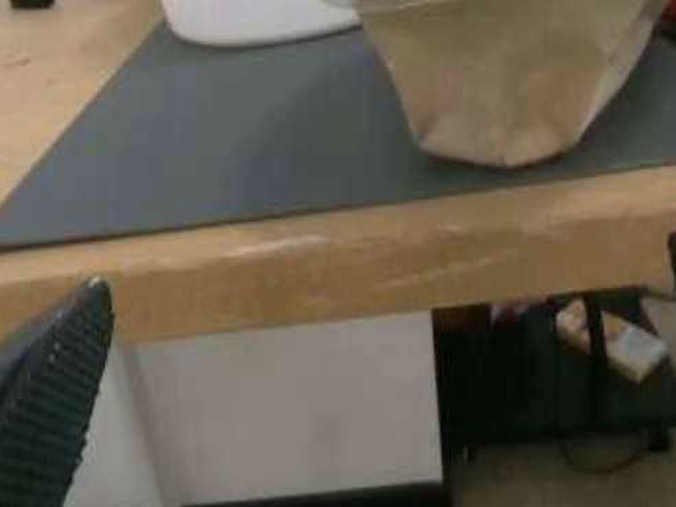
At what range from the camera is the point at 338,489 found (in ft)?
3.665

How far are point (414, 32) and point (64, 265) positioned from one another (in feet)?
0.431

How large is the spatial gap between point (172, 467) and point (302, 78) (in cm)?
88.1

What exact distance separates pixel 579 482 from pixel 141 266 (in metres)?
1.039

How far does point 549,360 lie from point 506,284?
1.067 metres

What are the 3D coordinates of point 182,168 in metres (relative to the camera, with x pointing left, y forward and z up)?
(0.064, 0.273, 0.026)

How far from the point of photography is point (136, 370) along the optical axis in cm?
103.1

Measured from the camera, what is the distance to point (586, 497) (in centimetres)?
108.7

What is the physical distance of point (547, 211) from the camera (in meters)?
0.209

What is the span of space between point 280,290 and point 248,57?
0.186 meters

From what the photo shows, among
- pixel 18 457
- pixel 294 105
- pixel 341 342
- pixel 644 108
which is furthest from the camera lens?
pixel 341 342

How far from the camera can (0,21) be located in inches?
23.33

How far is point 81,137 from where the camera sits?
0.322m

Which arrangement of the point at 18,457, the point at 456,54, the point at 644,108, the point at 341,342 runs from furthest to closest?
the point at 341,342 > the point at 644,108 > the point at 456,54 > the point at 18,457

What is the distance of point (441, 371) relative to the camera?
1.214 m

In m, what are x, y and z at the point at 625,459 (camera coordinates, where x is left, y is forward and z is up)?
(-0.479, 1.135, -0.257)

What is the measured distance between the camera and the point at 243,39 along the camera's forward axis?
1.264 ft

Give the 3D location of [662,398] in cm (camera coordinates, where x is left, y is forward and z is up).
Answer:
(-53.8, 112.7, -17.9)

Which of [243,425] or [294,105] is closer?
[294,105]

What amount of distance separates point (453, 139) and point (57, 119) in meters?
0.230

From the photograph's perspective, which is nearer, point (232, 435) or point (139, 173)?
point (139, 173)

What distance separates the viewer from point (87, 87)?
0.390 meters
